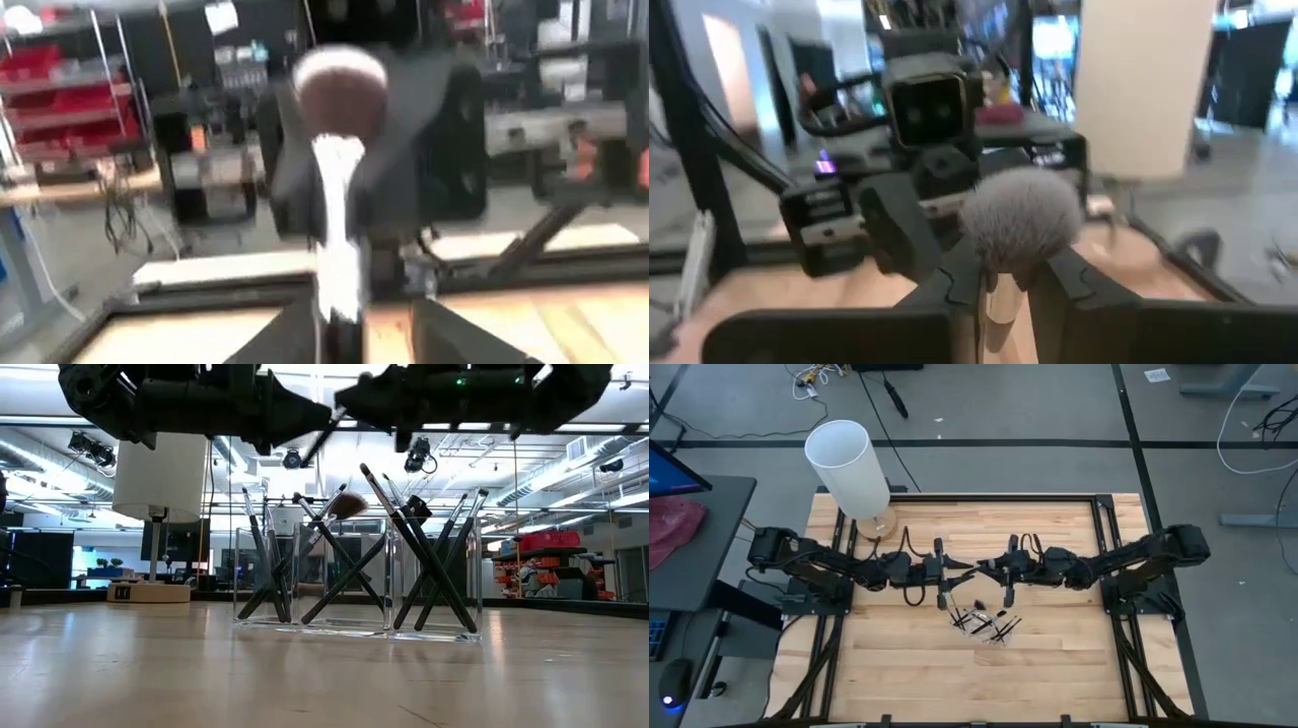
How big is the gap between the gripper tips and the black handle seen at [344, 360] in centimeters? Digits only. 1.3
